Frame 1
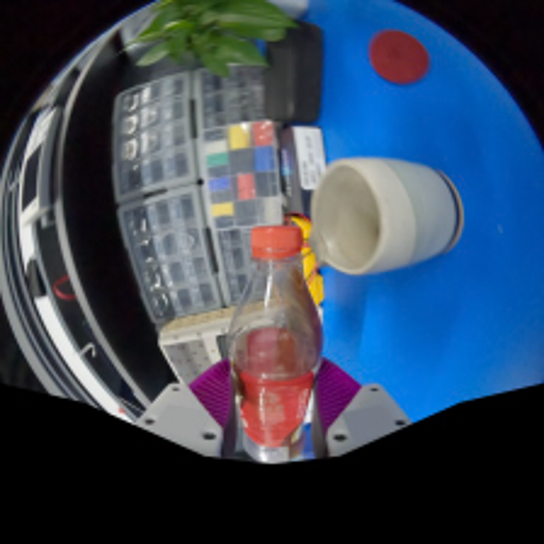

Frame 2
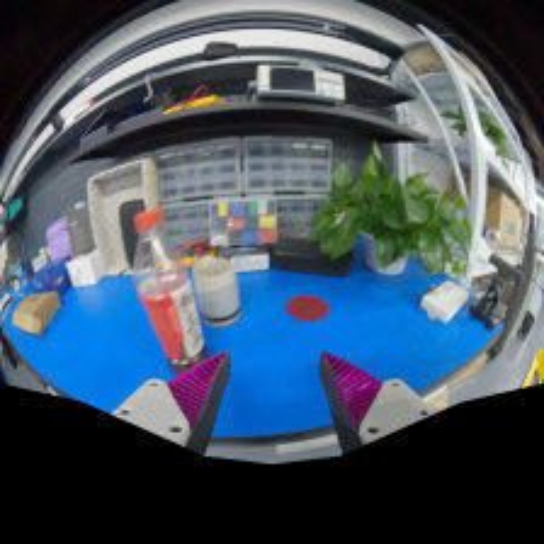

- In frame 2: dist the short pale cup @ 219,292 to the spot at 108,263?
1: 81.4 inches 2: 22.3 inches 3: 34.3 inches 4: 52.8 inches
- 2
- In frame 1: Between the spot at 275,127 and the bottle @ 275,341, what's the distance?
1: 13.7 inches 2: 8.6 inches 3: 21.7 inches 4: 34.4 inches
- 1
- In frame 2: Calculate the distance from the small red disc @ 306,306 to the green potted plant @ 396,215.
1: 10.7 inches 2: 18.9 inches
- 1
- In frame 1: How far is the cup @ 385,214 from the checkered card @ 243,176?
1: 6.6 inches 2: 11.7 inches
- 2
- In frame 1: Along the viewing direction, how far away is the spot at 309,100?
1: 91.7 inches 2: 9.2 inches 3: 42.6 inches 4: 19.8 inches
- 2
